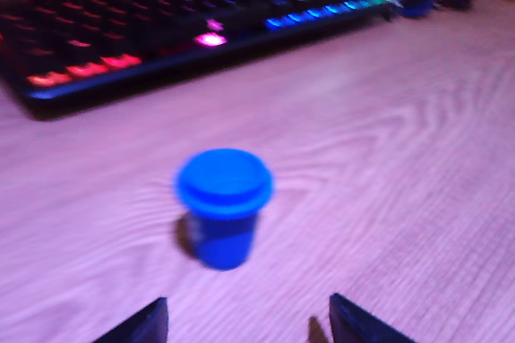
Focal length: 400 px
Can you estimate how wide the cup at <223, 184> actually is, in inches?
1.2 in
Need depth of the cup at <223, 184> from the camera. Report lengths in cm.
13.6 cm
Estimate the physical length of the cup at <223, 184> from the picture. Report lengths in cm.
4.7 cm
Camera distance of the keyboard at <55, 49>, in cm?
24.7 cm
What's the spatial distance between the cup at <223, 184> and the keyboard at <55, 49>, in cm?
17.6 cm
